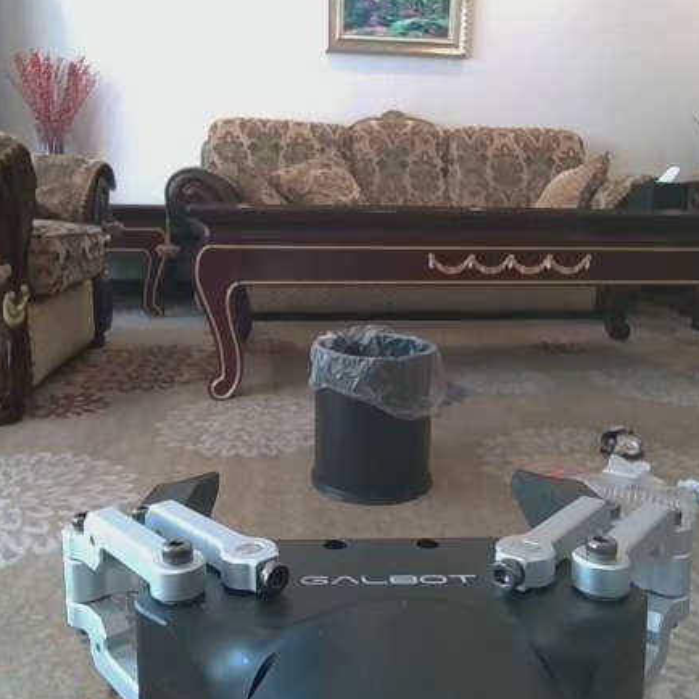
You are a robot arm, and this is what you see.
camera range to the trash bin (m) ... 1.044
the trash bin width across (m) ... 0.201
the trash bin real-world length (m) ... 0.337
